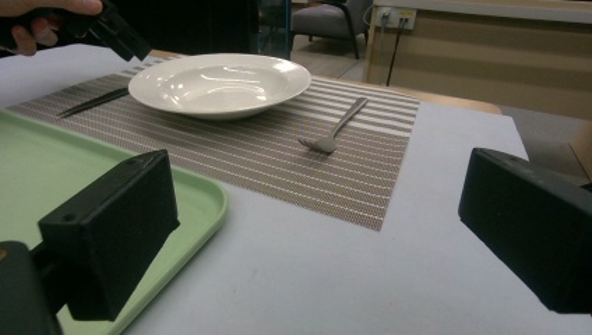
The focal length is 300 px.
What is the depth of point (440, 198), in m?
0.244
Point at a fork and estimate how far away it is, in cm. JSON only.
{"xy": [323, 144], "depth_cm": 30.8}
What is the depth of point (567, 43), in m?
1.211
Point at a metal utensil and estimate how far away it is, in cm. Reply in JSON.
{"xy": [120, 92], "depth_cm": 41.1}
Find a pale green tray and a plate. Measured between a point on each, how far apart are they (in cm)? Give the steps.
Pale green tray: at (52, 159), depth ≈ 26.9 cm
Plate: at (217, 87), depth ≈ 41.6 cm
Gap across the image ≈ 15.1 cm
Depth gap = 41.6 − 26.9 = 14.7 cm
Straight-line distance = √(gap across the image² + depth gap²) = √(15.1² + 14.7²) = 21.1 cm
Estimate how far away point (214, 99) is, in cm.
38.3
